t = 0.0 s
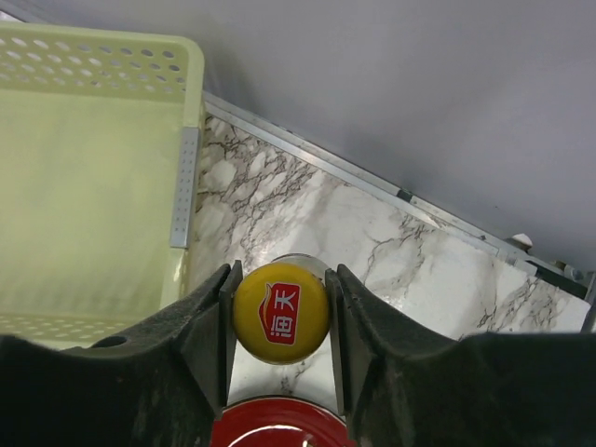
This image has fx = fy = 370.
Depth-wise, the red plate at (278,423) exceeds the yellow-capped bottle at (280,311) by 0.171 m.
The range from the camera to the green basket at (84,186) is 0.308 m.
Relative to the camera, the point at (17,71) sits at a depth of 0.290 m.
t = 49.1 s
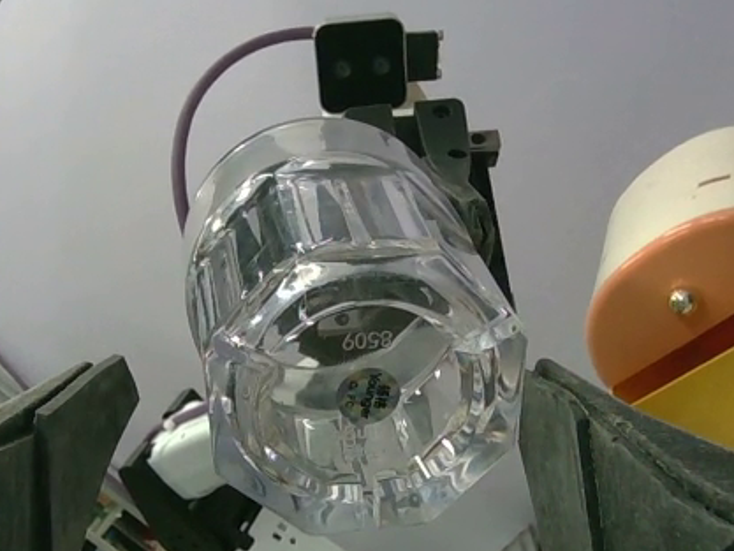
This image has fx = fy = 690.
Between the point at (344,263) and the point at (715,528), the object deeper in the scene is the point at (344,263).
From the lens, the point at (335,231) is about 0.141 m away.
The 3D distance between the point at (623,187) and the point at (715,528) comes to 0.770 m.
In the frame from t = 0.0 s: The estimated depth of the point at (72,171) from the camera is 0.310 m.
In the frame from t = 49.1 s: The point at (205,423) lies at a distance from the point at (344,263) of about 0.408 m.
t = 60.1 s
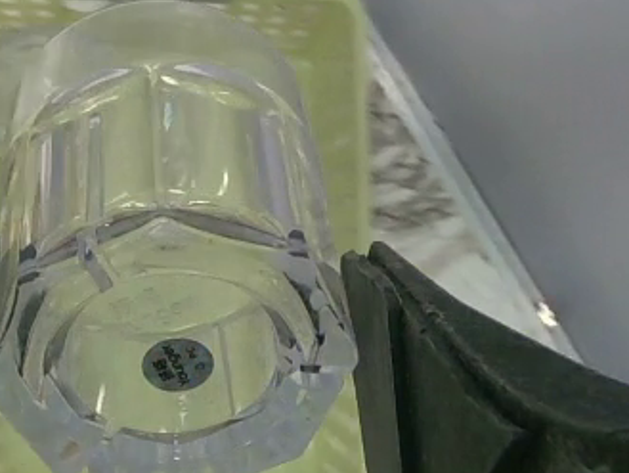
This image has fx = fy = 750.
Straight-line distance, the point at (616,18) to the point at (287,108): 0.210 m.
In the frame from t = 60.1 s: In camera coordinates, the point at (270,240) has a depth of 0.128 m.
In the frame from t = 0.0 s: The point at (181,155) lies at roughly 0.236 m from the camera.
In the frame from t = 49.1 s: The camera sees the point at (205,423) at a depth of 0.506 m.
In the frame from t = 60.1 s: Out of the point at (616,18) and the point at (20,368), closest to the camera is the point at (20,368).
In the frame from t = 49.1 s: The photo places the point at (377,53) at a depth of 0.320 m.
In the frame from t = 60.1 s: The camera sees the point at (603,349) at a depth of 0.470 m.
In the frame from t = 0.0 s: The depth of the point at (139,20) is 0.304 m.
